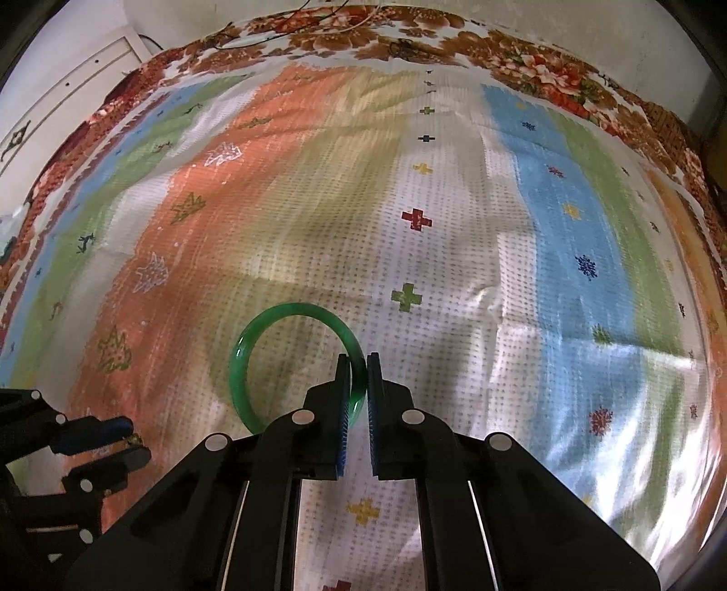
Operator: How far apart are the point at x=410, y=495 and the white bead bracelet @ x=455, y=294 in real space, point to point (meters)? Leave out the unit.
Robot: Not visible
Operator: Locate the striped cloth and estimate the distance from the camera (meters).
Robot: x=454, y=254, 0.164 meters
